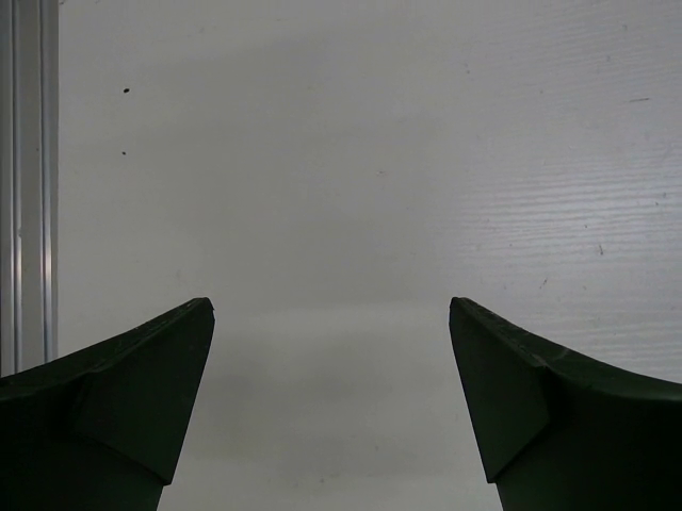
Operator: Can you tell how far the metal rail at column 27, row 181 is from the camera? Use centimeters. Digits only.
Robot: 34.3
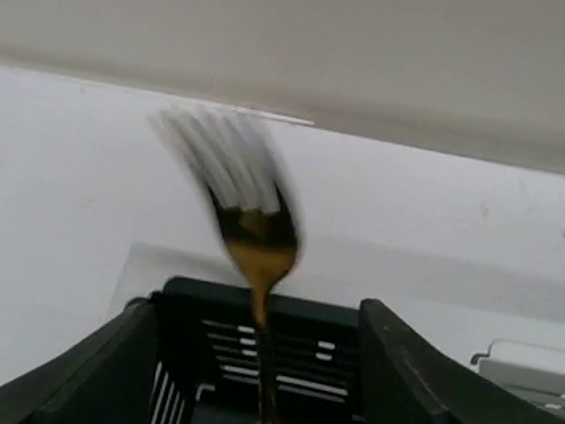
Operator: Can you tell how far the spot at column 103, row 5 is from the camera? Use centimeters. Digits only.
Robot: 34.0
